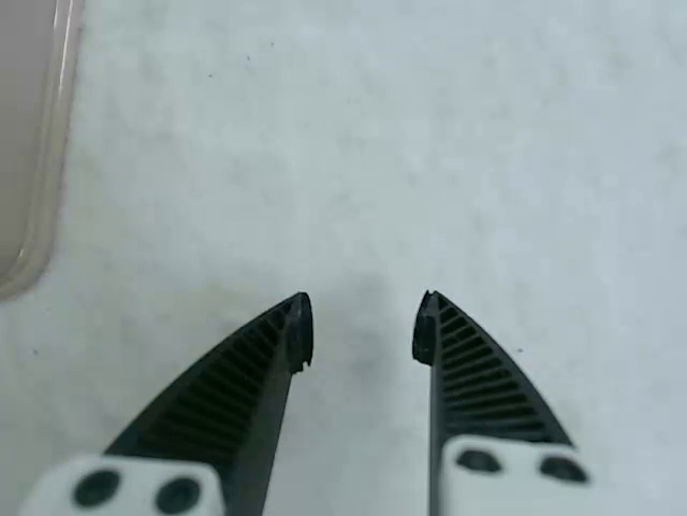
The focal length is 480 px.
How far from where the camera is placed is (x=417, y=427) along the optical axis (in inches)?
8.26

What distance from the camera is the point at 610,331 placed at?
0.226 meters

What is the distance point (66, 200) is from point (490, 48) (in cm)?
20.2

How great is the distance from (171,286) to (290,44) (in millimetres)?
118

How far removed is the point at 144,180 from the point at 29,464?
122mm

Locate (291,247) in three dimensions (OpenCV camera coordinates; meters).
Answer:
(-0.028, -0.005, 0.212)

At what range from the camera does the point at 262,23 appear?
0.213 metres

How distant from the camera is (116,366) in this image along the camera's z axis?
0.649 ft

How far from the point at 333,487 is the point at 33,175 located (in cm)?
17.2

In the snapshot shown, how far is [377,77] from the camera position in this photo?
0.222 m

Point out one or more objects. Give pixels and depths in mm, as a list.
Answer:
- basket (33, 140): 183 mm

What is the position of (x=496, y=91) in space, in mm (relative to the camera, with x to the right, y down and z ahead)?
(67, -79, 231)

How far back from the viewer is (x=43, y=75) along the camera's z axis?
18.3 centimetres

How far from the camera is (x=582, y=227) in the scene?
0.228 m

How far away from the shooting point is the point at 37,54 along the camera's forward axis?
0.179 m
